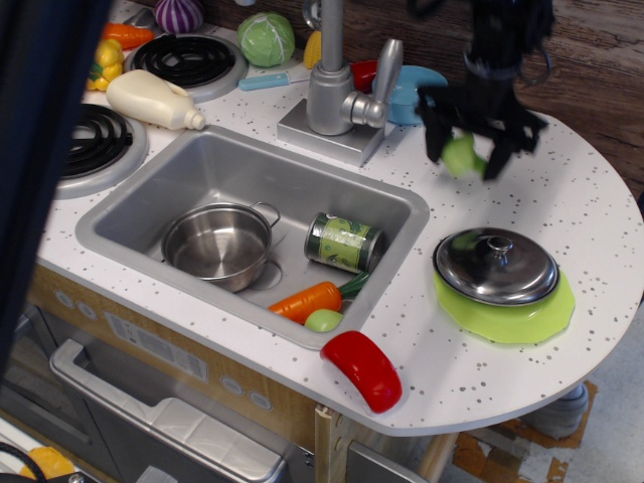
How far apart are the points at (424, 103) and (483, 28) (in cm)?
9.2
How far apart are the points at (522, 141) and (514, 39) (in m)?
0.091
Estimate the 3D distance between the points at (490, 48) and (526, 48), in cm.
2.3
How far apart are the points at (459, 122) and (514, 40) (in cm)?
9.1
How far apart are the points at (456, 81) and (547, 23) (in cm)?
8.6
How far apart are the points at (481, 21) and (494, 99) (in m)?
0.059
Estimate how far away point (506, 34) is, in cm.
39.4
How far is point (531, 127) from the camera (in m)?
0.446
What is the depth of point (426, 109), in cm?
48.5
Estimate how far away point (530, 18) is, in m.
0.376
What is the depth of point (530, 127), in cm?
44.6
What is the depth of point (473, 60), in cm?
41.9
